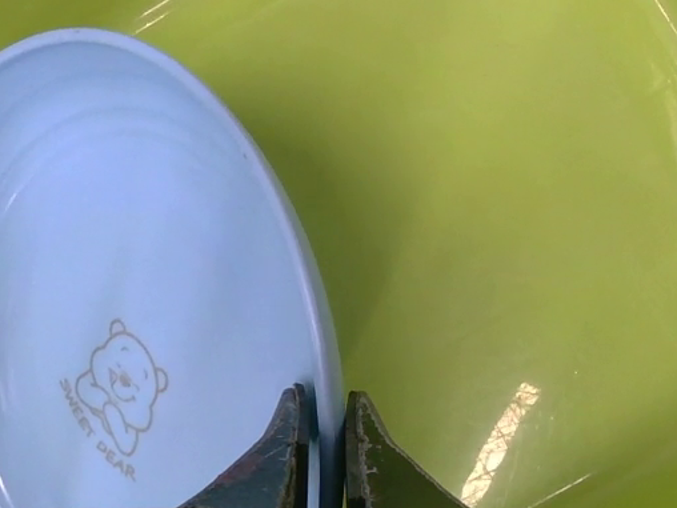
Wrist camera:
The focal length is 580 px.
(1) If an object sitting exactly at the photo's centre swapped places with the lime-green rectangular plastic basin at (597, 180), which way would the lime-green rectangular plastic basin at (597, 180) move, right or left?
Solution: left
(2) Because of the blue plate at (103, 326), which side of the frame is the safe lane, right or left?
Solution: right
